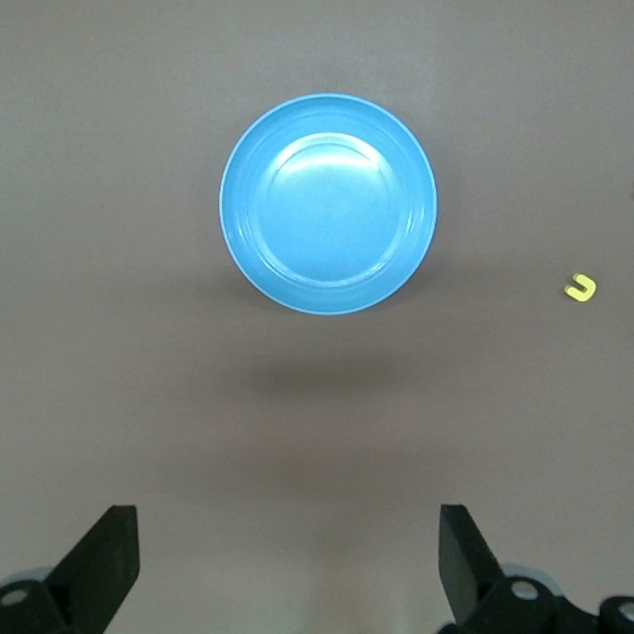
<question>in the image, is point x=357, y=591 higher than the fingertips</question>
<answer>no</answer>
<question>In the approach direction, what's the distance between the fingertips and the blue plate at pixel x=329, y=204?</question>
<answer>about 335 mm</answer>
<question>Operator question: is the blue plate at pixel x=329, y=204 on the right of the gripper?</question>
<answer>yes</answer>
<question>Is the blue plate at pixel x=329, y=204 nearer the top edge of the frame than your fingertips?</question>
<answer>yes</answer>
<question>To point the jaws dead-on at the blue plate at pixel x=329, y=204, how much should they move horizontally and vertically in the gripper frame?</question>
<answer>16 mm right and 146 mm up</answer>
